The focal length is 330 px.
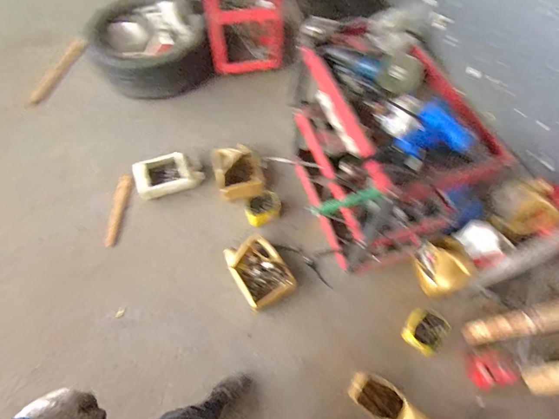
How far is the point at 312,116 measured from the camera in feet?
4.256

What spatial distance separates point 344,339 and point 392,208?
61.7 centimetres

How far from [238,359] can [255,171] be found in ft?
2.837

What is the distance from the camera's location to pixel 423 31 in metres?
2.097

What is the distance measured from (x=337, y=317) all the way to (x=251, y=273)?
0.395 meters

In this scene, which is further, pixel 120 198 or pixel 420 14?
pixel 420 14

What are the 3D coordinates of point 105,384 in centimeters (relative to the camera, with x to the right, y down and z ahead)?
(-63.9, 64.4, 121.2)

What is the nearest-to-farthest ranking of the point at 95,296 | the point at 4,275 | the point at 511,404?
the point at 511,404 → the point at 95,296 → the point at 4,275

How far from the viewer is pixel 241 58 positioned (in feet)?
6.410

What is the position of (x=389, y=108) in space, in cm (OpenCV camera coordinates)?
(30.9, -28.6, 93.1)

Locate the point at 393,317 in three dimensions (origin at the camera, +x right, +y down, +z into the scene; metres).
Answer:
(0.462, 0.437, 1.335)

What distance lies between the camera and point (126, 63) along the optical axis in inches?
66.89

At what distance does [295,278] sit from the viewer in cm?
139.0

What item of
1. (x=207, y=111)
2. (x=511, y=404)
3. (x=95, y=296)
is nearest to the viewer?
(x=511, y=404)

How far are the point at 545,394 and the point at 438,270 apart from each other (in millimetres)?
533

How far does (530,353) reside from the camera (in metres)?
1.212

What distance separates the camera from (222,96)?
6.743ft

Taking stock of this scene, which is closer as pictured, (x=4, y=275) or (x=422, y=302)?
(x=422, y=302)

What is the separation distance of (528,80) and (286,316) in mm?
1580

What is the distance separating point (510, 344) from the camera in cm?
118.2

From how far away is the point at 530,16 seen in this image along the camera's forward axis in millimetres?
1540

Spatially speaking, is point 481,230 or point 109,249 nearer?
point 481,230

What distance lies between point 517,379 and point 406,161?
3.077 feet
